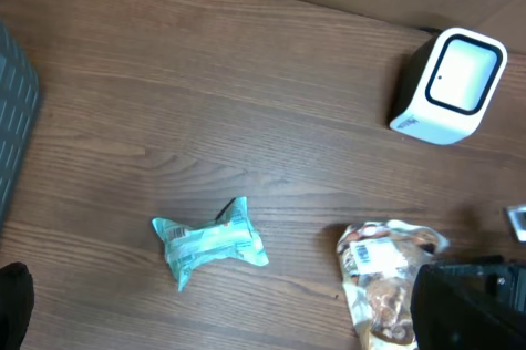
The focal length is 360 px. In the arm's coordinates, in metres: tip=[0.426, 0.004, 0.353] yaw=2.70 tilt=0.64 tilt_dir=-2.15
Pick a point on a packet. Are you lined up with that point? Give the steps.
Packet: pixel (224, 238)
Where the gripper would land if it went straight down: (187, 236)
Offset right in the image ≈ 0.041 m
Offset up in the image ≈ -0.002 m
Image right, in the arm's axes = (cos(yaw), sin(yaw)) = (cos(2.70), sin(2.70)) = (-0.904, 0.427)
Image up, in the arm's axes = (-sin(yaw), cos(yaw)) = (-0.427, -0.904)
Move = offset right * image right + offset up * image up = 0.041 * (-0.904, 0.427) + (-0.002) * (-0.427, -0.904) = (-0.036, 0.019) m
Goal = tip + move = (0.426, 0.004) + (-0.036, 0.019) = (0.390, 0.023) m
Length of the move = sqrt((-0.036)^2 + 0.019^2) = 0.041 m
Lined up (within 0.02 m)? 0.041 >= 0.02, so no
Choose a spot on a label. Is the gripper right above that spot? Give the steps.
Label: pixel (377, 255)
Where the gripper would land if it went straight down: (187, 236)
Offset right in the image ≈ 0.225 m
Offset up in the image ≈ -0.022 m
Image right, in the arm's axes = (cos(yaw), sin(yaw)) = (cos(2.70), sin(2.70)) = (-0.904, 0.427)
Image up, in the arm's axes = (-sin(yaw), cos(yaw)) = (-0.427, -0.904)
Move = offset right * image right + offset up * image up = 0.225 * (-0.904, 0.427) + (-0.022) * (-0.427, -0.904) = (-0.194, 0.116) m
Goal = tip + move = (0.426, 0.004) + (-0.194, 0.116) = (0.232, 0.120) m
Length of the move = sqrt((-0.194)^2 + 0.116^2) = 0.226 m
Lined up (within 0.02 m)? 0.226 >= 0.02, so no
